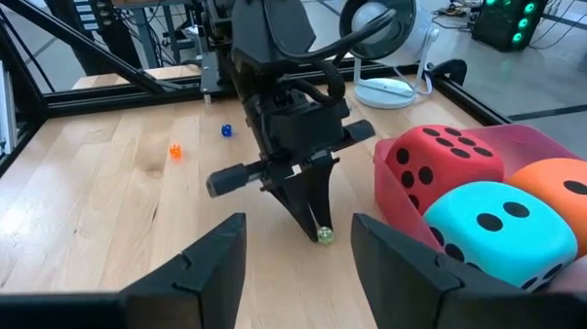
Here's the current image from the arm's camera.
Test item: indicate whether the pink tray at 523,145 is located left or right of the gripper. right
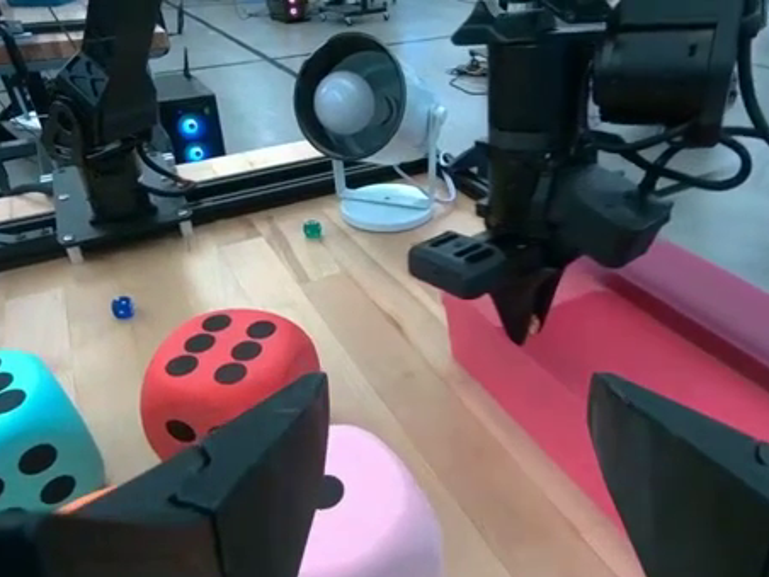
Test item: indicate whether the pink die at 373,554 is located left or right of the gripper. left
